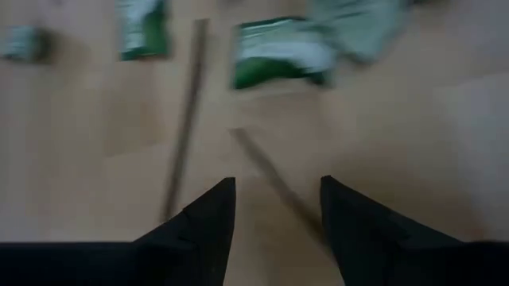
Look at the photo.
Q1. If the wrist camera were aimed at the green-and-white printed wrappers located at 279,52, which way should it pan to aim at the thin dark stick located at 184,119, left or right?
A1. left

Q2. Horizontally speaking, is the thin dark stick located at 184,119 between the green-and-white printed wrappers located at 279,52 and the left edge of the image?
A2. yes

